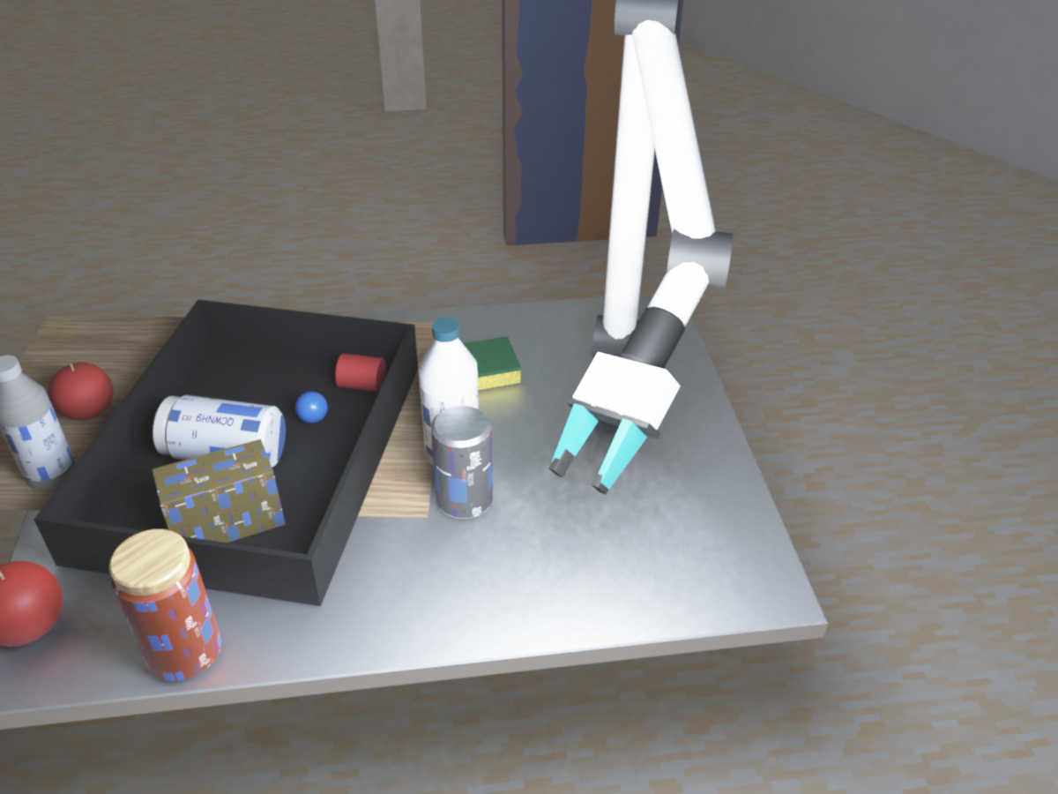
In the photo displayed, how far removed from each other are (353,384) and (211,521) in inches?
11.03

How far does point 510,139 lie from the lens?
2514 mm

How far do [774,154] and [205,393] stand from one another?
7.857ft

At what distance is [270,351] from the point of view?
133.0cm

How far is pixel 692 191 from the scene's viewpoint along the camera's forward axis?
910 millimetres

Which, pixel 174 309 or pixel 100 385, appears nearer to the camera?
pixel 100 385

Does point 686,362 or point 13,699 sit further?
point 686,362

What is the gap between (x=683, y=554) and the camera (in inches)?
42.32

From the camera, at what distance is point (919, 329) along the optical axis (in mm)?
2454

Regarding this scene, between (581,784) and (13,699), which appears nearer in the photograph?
(13,699)

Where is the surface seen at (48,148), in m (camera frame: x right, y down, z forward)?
(-1.560, -0.805, 3.135)

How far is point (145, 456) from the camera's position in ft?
3.85

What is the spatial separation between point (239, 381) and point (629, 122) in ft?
2.06

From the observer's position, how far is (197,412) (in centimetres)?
112.2

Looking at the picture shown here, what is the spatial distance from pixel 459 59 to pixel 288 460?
9.531ft

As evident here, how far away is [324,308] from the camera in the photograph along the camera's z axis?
2491mm

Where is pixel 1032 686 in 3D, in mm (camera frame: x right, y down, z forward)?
(874, 502, 1677)
